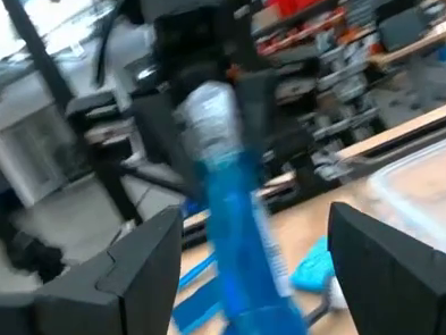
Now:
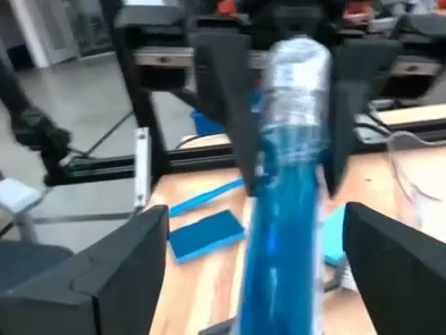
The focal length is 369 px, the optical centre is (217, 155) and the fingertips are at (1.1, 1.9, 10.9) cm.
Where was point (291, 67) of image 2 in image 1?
[203, 104]
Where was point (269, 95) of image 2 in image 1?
[193, 128]
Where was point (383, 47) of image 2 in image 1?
[262, 76]
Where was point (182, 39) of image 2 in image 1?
[120, 115]
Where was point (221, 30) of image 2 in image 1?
[150, 97]
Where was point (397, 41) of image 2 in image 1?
[273, 71]
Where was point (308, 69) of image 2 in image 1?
[217, 102]
